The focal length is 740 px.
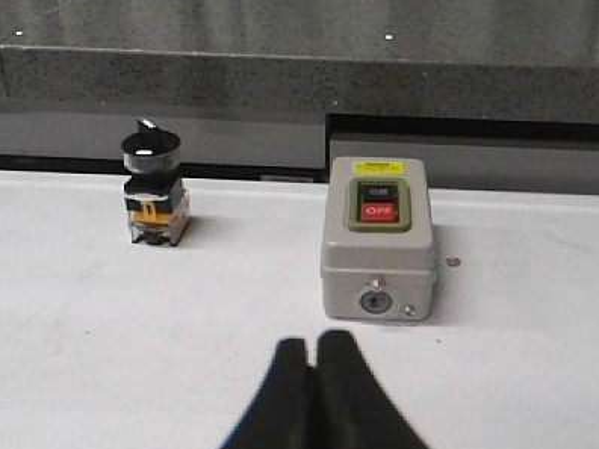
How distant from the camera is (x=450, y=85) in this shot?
47.2 cm

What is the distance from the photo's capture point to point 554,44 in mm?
495

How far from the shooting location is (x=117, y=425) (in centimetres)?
34.2

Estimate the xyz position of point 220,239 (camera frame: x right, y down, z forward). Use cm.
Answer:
(-5.0, 0.9, 47.2)

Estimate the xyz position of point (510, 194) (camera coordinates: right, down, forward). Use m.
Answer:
(0.147, -0.021, 0.516)

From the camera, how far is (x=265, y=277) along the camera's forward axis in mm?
437

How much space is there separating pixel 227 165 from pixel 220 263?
11.7 centimetres

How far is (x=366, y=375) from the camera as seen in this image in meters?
0.099

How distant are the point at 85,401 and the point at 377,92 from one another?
0.258m

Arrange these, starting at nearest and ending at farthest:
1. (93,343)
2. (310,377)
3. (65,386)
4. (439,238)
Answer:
(310,377) → (65,386) → (93,343) → (439,238)

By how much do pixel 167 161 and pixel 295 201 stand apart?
108 millimetres

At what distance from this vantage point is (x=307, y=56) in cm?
48.1

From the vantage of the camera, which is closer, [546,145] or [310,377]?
[310,377]

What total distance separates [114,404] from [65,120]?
255 millimetres

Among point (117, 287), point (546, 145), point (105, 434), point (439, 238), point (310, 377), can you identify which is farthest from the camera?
point (546, 145)

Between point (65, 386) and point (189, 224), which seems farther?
point (189, 224)

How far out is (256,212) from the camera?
0.499 m

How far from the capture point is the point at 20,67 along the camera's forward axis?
1.647 feet

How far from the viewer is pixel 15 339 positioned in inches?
15.44

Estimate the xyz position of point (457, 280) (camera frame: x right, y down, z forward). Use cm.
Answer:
(9.1, 3.2, 43.0)

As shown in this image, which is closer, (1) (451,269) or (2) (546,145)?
(1) (451,269)

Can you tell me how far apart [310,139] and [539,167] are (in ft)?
0.525

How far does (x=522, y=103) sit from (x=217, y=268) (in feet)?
0.720
